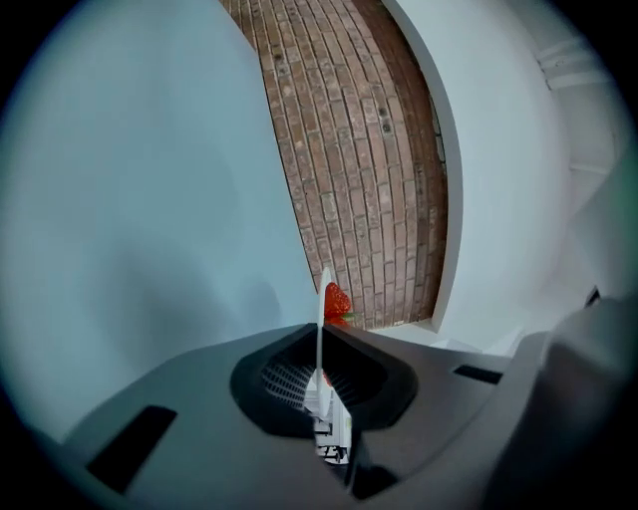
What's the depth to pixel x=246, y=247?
0.265 meters
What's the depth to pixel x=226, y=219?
0.220 meters
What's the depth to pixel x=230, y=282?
0.207 meters
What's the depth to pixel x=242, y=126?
0.279 meters
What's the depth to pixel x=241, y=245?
0.249 meters
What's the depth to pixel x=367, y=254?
0.679 meters
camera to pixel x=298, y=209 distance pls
0.615 meters
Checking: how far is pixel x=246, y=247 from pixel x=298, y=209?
0.394 meters
